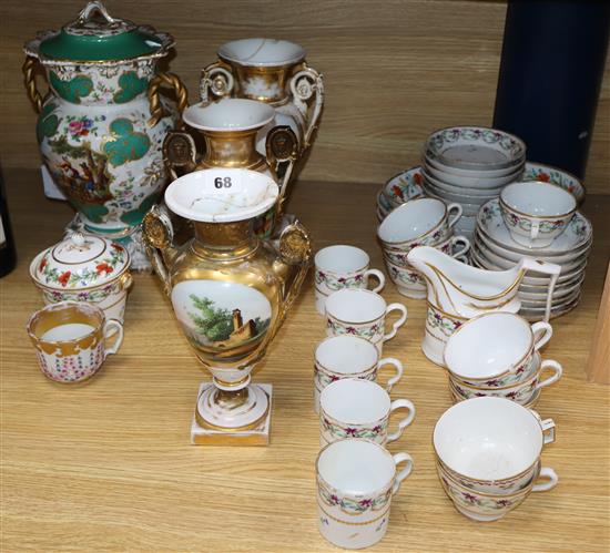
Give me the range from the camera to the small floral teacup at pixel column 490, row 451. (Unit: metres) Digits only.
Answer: 1.16
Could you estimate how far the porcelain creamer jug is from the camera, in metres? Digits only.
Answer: 1.26
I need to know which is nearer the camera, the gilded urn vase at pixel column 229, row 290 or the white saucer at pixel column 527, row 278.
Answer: gilded urn vase
